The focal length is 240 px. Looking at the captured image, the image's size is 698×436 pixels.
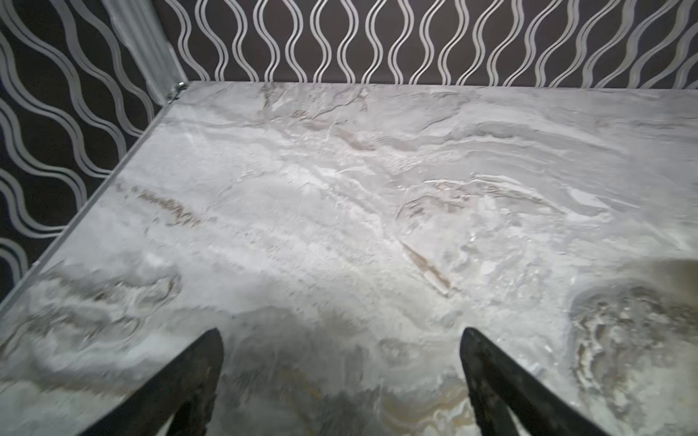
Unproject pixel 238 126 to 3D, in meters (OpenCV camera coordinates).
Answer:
(-0.134, -0.097, 0.305)

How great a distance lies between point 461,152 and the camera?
11.14 inches

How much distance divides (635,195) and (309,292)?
0.335 m

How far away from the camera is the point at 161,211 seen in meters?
0.219

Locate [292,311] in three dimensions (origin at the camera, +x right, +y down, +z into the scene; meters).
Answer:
(-0.037, 0.065, 0.168)

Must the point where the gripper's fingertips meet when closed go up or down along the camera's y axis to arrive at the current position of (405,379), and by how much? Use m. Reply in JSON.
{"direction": "down", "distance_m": 0.044}

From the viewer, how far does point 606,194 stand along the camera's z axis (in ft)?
0.807

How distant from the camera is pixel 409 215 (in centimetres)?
22.4

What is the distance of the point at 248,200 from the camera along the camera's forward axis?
0.755ft

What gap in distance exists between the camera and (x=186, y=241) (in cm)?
20.1

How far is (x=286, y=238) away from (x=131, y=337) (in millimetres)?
114

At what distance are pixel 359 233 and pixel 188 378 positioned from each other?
0.151m

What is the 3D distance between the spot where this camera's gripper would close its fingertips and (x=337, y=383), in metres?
0.066

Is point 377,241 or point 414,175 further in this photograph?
point 414,175

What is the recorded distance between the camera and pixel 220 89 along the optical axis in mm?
365

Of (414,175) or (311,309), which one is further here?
(414,175)

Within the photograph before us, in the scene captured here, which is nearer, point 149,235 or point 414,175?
point 149,235

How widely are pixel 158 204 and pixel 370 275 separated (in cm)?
20.2

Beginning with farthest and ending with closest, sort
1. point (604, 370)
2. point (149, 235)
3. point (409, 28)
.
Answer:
point (409, 28)
point (149, 235)
point (604, 370)

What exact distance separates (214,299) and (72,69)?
1.018 feet

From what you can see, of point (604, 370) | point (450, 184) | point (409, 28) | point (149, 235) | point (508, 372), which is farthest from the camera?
point (409, 28)

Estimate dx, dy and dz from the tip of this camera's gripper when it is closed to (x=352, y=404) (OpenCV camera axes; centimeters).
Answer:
(0.5, 5.1, 4.3)

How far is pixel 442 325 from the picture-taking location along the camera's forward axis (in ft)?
0.540

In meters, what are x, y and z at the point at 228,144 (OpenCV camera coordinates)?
(-0.135, -0.071, 0.283)

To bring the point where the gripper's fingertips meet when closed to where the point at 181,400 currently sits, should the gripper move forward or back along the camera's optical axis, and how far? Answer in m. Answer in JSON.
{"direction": "back", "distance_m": 0.021}

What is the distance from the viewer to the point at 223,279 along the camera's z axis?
7.14 inches

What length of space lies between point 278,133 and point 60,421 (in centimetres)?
26.5
